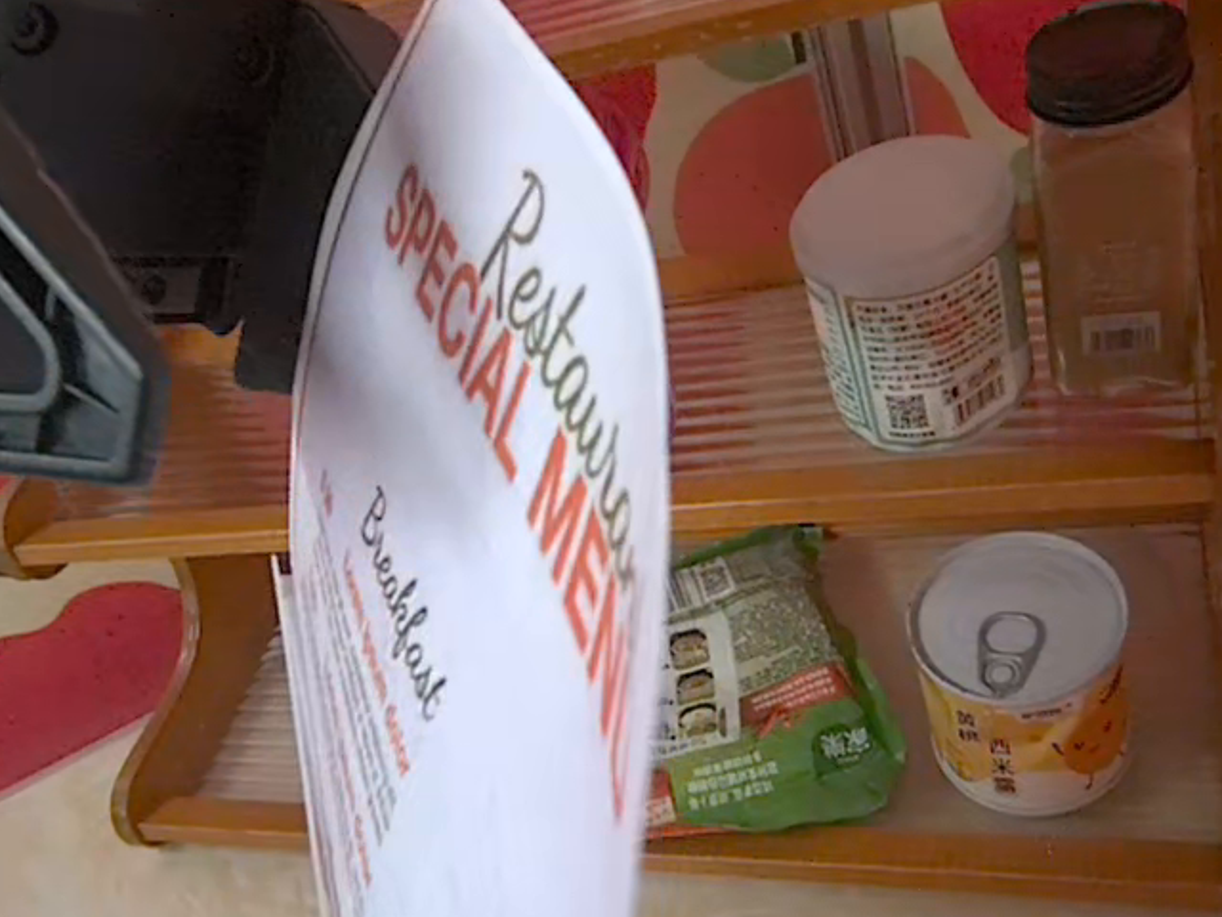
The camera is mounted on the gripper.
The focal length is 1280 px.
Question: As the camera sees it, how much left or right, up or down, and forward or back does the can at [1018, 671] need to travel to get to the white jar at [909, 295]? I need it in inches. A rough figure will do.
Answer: 2 to the left, then 4 up, then 3 back

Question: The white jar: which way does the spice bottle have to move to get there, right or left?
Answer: left

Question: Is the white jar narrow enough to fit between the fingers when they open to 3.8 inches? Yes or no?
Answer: Yes

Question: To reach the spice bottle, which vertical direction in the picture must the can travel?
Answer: up

